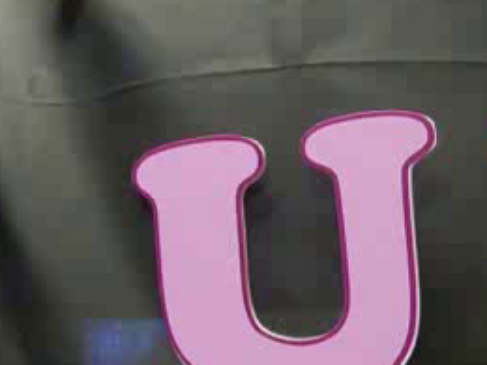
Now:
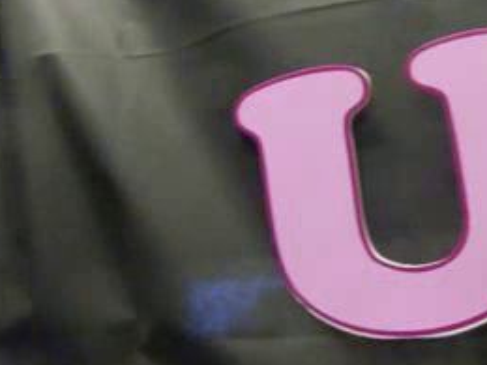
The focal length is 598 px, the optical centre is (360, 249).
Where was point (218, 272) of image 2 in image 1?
[108, 328]
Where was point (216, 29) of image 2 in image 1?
[124, 84]
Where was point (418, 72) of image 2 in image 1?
[312, 149]
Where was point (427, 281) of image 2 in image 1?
[308, 354]
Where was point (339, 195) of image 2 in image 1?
[228, 264]
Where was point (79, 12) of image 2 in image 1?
out of view
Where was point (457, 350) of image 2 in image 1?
out of view
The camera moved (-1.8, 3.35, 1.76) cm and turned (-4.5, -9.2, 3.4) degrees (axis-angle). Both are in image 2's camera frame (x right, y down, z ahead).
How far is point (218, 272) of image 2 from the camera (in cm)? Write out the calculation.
Match in image 1: (108, 328)
Lens distortion: too large to triangulate
Depth ≈ 62.0 cm
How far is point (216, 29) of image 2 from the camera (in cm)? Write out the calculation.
Match in image 1: (124, 84)
Lens distortion: too large to triangulate
Depth ≈ 63.2 cm
